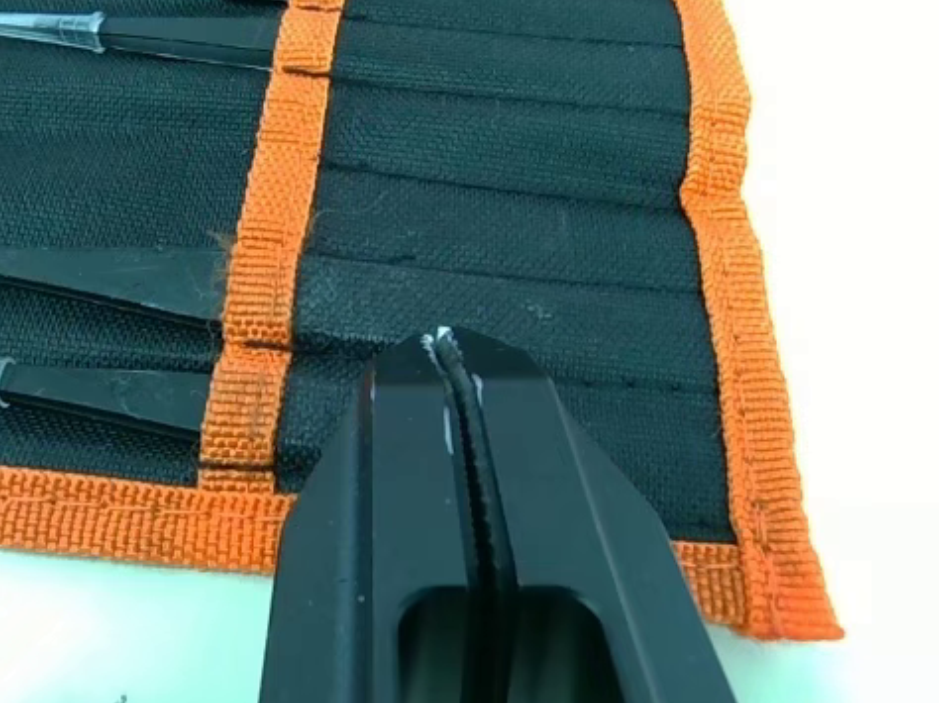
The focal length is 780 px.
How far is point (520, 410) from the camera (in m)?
0.073
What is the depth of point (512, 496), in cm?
6.5
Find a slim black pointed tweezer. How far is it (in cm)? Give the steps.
Pixel: (234, 40)
Edge pixels: (2, 36), (273, 42)
Size in the image = √((273 − 2)² + (42 − 36)²) = 271 px
Actual size ≈ 4.8 cm
Distance from the camera = focal length × actual size / size in the image = 780 × 4.8 / 271 = 13.8 cm
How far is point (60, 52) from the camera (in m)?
0.135
